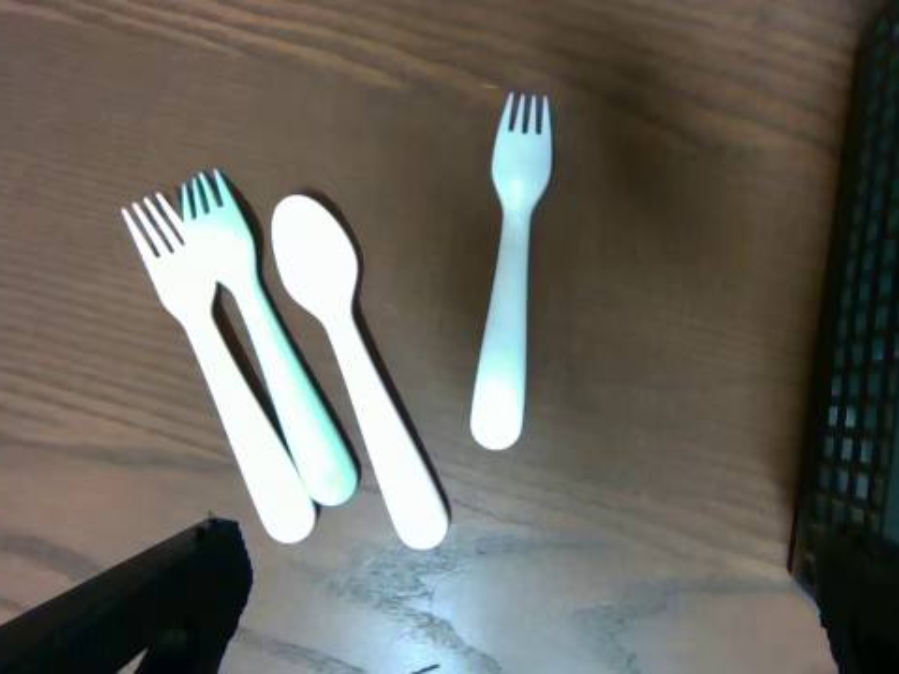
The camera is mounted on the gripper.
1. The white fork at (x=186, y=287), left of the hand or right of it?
Left.
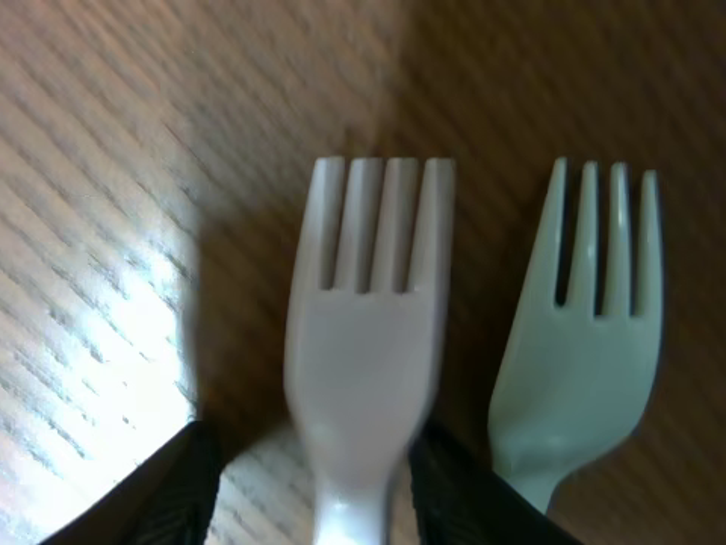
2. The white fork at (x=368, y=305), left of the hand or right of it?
Right.
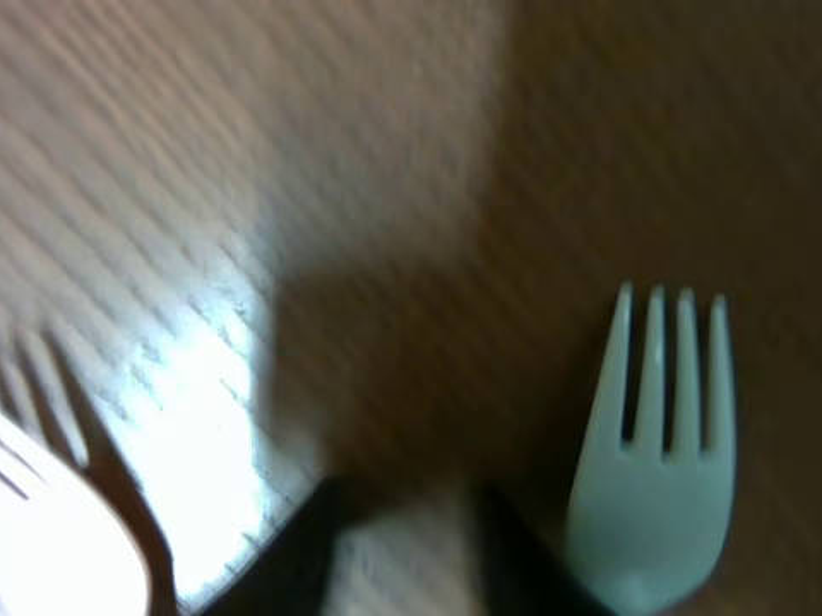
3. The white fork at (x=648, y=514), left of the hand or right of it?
Right.
